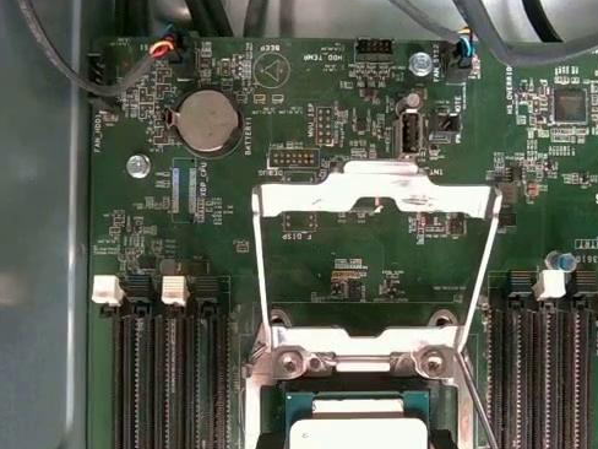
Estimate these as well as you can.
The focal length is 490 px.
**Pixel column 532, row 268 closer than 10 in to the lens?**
Yep.

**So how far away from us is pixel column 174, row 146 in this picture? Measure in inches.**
6.6 in.

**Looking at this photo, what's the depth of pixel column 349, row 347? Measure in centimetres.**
15.7 cm.

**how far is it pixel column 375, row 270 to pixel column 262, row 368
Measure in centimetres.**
4.9 cm.

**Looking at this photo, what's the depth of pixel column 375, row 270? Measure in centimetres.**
16.2 cm.

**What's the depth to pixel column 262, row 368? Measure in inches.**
6.2 in.

